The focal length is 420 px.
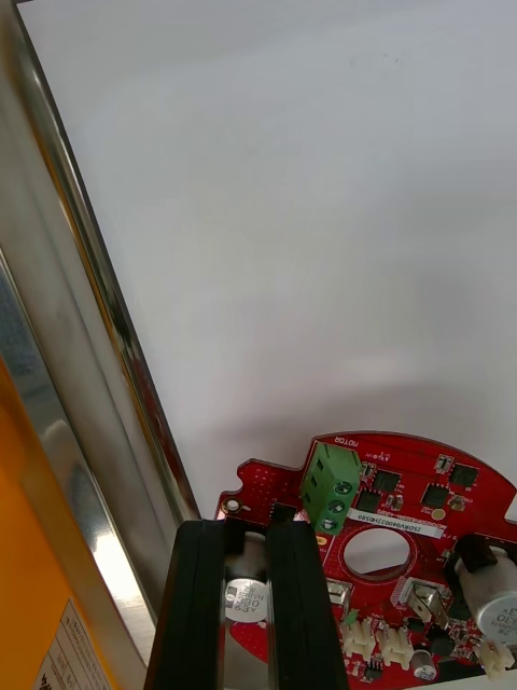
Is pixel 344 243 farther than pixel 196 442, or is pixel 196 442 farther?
pixel 196 442

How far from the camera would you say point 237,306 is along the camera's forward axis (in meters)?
0.137

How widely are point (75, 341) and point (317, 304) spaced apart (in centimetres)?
7.5

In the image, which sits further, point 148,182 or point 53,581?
point 53,581

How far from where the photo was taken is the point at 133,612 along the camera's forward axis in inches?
5.45

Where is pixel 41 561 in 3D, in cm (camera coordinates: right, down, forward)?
(-7.9, 8.7, 16.0)

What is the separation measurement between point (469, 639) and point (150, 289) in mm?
144

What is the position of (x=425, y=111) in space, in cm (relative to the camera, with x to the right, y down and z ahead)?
(5.1, -6.4, 12.1)

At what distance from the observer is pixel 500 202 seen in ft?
0.421

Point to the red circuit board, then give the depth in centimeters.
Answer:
[414, 506], 11.7 centimeters

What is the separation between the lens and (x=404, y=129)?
12.2 centimetres

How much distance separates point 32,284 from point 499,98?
14.0 cm

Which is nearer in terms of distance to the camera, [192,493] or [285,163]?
[285,163]

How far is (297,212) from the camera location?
129 millimetres

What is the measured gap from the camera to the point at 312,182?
12.6 cm

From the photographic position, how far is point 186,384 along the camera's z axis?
0.146 metres

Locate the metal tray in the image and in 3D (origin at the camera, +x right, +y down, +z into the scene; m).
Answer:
(99, 356), at (-0.046, 0.007, 0.131)

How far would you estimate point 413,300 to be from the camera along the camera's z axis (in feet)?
0.450

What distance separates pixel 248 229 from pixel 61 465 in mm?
89
